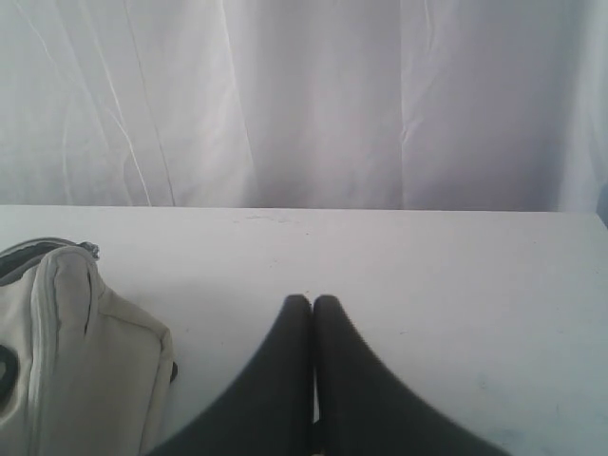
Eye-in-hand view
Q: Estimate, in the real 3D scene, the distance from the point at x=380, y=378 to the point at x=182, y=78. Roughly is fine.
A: approximately 29 inches
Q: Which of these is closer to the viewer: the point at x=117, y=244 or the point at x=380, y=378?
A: the point at x=380, y=378
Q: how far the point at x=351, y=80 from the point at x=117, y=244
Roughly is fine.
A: approximately 16 inches
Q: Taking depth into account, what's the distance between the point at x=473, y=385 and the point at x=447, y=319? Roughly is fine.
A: approximately 3 inches
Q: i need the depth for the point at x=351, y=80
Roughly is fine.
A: approximately 26 inches
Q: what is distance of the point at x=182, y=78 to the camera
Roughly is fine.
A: approximately 29 inches
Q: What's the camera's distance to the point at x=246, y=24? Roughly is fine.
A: approximately 26 inches
